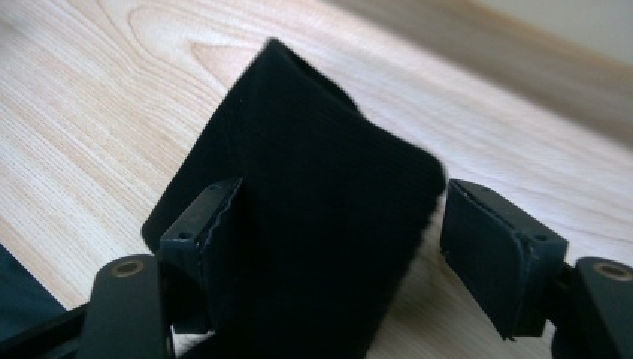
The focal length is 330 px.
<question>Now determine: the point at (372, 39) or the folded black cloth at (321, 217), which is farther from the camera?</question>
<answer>the point at (372, 39)</answer>
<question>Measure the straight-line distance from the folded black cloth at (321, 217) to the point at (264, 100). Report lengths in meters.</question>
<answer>roughly 0.039 m</answer>
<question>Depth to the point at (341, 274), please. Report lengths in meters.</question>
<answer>roughly 0.092 m</answer>
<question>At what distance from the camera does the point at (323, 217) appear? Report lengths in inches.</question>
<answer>roughly 3.6 in</answer>
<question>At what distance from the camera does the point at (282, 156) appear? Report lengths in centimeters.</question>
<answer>roughly 9.5 cm</answer>
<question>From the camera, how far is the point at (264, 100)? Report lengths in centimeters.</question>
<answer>roughly 9.8 cm</answer>
